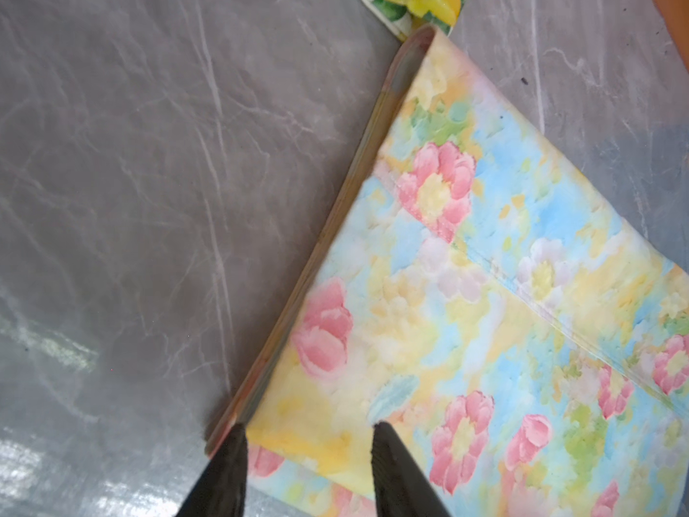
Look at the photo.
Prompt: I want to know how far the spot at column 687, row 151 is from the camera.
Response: It's 12.4 in away.

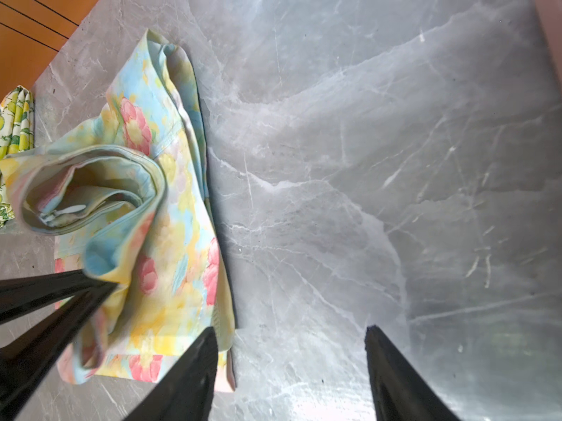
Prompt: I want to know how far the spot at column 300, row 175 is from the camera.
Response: It's 5.7 in away.

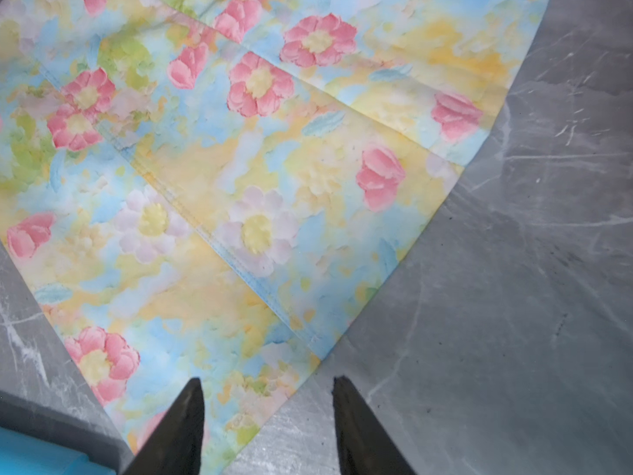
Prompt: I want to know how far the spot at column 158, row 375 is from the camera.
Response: It's 6.8 in away.

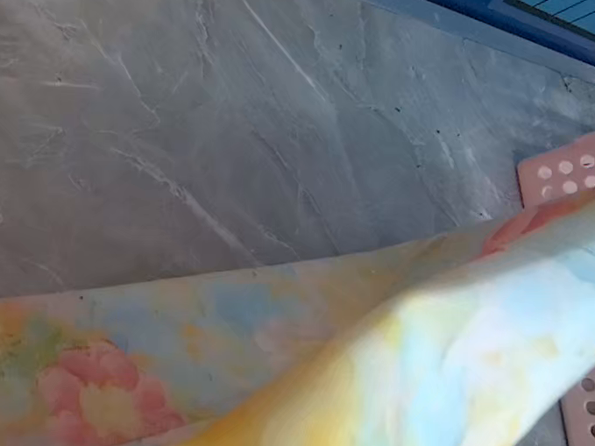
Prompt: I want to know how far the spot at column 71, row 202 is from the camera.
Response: It's 9.5 in away.

